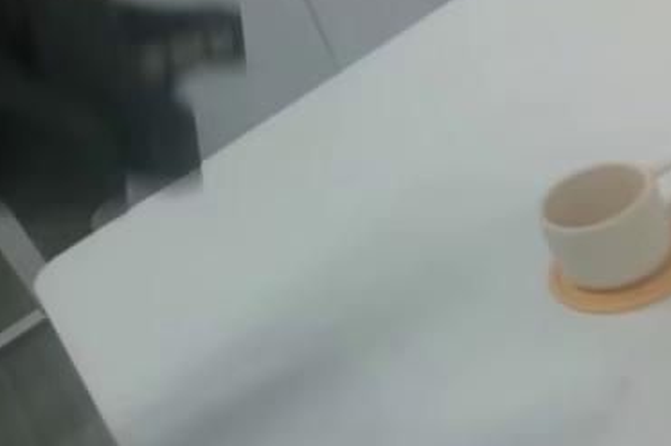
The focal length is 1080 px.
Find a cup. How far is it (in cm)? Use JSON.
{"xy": [608, 220], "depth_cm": 46.8}
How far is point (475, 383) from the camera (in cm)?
47.8
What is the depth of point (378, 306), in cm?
55.5
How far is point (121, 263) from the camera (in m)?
0.715
